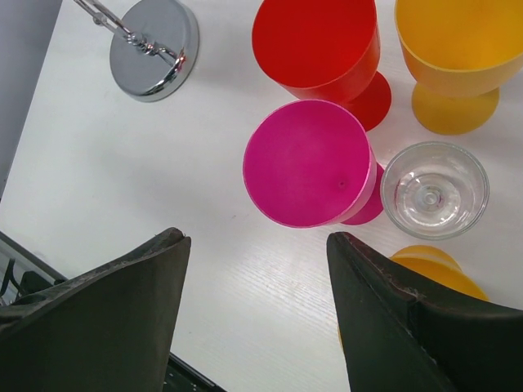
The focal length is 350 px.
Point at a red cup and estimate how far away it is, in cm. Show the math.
Location: (315, 36)
Opposite edges: (259, 65), (377, 65)
Size in pixels = 377 - 259 = 118 px
True size ≈ 7.9 cm
Distance = focal length * true size / size in pixels = 350 * 7.9 / 118 = 23.4 cm
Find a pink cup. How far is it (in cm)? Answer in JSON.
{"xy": [312, 169], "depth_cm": 29.2}
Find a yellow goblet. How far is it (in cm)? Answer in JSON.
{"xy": [471, 40], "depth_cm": 24.6}
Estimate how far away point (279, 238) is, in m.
0.40
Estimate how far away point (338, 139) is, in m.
0.27
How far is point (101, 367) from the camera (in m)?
0.07
